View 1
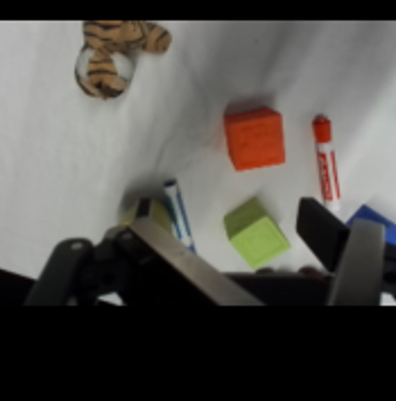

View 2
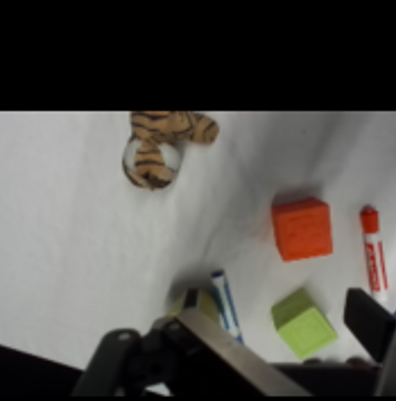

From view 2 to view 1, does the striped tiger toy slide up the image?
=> Yes.
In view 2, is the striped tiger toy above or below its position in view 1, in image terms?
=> Below.
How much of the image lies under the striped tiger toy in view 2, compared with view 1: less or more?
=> Less.
